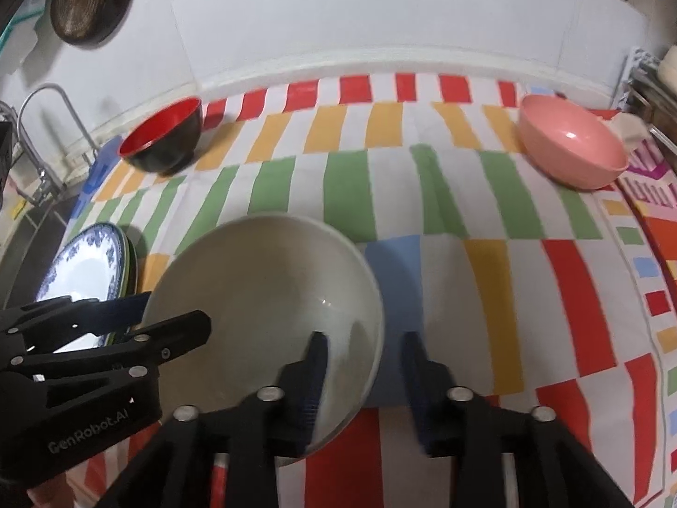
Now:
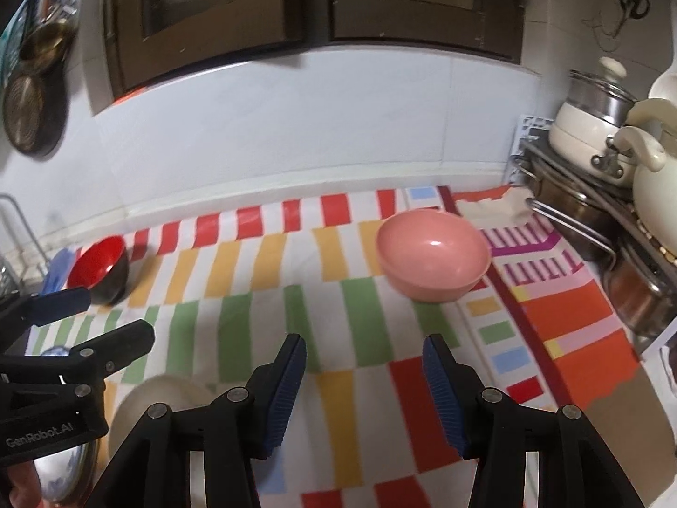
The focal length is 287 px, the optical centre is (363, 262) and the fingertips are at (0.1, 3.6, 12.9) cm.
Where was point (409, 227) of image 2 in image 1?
[546, 112]
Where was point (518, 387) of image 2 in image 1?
[653, 296]
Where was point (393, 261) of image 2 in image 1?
[535, 139]
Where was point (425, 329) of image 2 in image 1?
[570, 213]
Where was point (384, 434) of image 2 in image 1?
[542, 310]
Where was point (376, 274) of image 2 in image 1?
[512, 151]
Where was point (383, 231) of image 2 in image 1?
[525, 104]
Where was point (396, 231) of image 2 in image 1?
[534, 112]
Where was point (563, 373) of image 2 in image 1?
out of view
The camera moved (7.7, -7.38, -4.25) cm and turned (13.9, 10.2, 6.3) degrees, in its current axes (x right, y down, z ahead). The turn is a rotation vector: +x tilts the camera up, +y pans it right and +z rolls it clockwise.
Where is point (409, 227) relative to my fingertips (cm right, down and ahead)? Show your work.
Same point in image 1: (546, 112)
Lens distortion: too large to triangulate
Depth by eye: about 33.5 cm
Right of the camera = (x - centre x) * depth / focal length = (409 - 363) * 33.5 / 287 = 5.4 cm
Down from the camera = (y - centre y) * depth / focal length = (227 - 262) * 33.5 / 287 = -4.1 cm
Offset = (right, down, depth) - fingertips = (5.4, -4.1, 33.5) - (0.1, 3.6, 12.9) = (5.3, -7.7, 20.6) cm
Between the fingers? no
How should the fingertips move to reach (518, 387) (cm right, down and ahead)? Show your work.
Same point in image 1: (653, 296)
Lens distortion: too large to triangulate
Depth by eye: about 22.4 cm
Right of the camera: about 14.6 cm
Down from the camera: about 11.7 cm
Offset = (right, down, depth) - fingertips = (14.6, 11.7, 22.4) - (0.1, 3.6, 12.9) = (14.5, 8.1, 9.5) cm
Between the fingers? no
